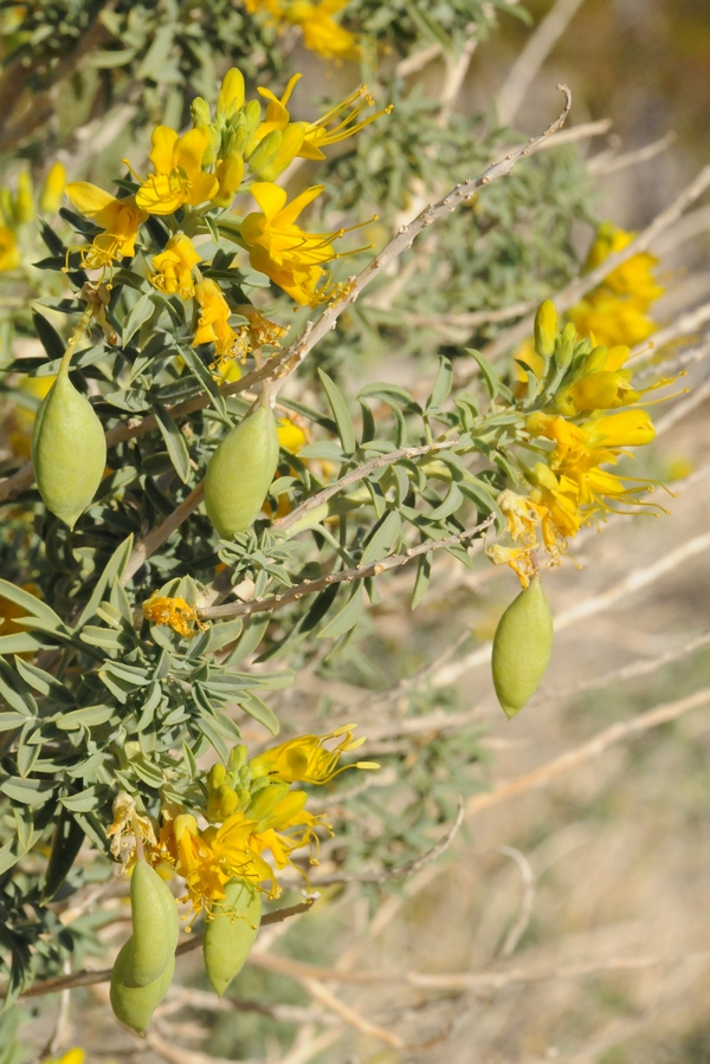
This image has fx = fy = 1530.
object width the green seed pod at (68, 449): 15 mm
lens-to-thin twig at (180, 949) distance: 381 mm
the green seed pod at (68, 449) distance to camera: 319 mm
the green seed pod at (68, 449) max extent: 36 mm
